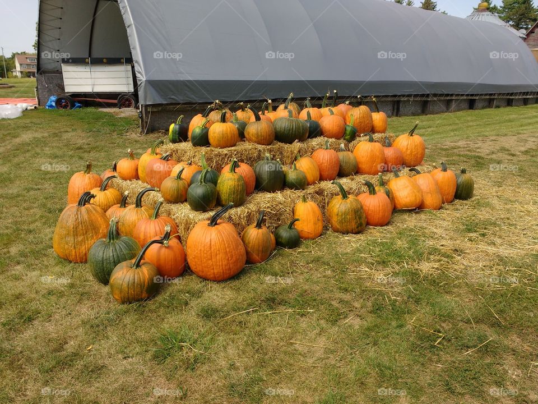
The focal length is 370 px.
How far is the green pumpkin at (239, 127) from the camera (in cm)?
537.1
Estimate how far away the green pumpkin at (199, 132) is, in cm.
506.6
